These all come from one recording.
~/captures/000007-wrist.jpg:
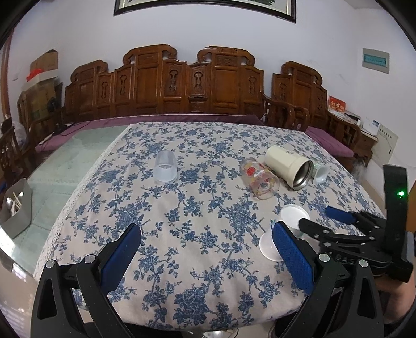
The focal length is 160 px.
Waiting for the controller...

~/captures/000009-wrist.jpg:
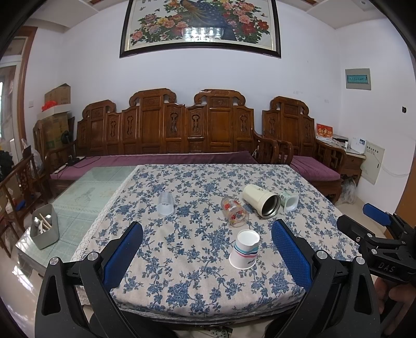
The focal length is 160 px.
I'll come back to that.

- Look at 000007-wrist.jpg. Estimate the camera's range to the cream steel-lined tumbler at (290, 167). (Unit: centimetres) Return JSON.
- {"result_cm": 37.8}
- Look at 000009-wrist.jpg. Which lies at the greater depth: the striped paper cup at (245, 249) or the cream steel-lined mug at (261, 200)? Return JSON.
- {"result": "cream steel-lined mug"}
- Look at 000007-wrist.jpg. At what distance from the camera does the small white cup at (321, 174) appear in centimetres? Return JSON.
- {"result_cm": 42.6}
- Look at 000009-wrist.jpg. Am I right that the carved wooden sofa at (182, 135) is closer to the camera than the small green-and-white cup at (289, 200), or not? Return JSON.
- {"result": false}
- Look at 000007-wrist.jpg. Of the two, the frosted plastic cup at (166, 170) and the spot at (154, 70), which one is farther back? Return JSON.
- {"result": "spot at (154, 70)"}
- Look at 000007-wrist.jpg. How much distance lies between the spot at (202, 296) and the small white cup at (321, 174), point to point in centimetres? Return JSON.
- {"result_cm": 47.1}
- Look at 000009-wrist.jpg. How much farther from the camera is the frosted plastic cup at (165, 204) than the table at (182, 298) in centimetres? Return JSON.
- {"result_cm": 23.8}
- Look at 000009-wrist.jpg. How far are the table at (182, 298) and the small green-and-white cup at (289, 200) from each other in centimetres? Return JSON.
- {"result_cm": 48.5}
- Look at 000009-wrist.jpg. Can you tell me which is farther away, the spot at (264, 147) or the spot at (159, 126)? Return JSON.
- {"result": "spot at (159, 126)"}
